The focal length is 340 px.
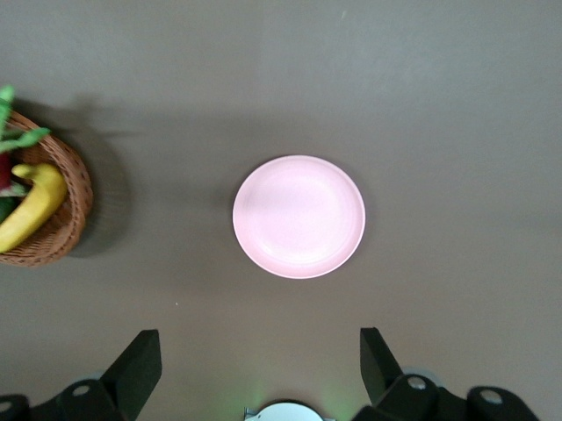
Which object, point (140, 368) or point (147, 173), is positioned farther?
point (147, 173)

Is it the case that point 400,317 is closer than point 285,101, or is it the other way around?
point 285,101

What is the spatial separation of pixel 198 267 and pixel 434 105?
0.439 metres

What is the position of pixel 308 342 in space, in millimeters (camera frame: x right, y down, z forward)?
(46, 237, 613)

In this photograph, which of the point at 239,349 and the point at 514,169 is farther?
the point at 239,349

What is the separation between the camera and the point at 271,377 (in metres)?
0.648

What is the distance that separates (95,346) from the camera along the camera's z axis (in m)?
0.655

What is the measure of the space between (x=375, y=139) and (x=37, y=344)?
2.428 ft

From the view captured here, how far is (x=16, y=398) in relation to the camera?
0.329 feet

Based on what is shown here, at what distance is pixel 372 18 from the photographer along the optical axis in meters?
0.432

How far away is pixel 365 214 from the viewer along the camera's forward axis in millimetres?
522

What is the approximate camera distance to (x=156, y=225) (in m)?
0.557

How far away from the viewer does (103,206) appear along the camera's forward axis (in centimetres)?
55.2

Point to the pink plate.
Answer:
(299, 217)

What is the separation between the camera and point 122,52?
0.469 m

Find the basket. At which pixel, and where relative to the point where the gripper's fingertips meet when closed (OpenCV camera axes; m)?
[66,189], offset (-0.311, -0.094, 0.337)

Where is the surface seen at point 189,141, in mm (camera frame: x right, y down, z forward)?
(-140, -105, 505)

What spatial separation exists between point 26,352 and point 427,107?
85.4 centimetres

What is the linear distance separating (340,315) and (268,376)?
196mm
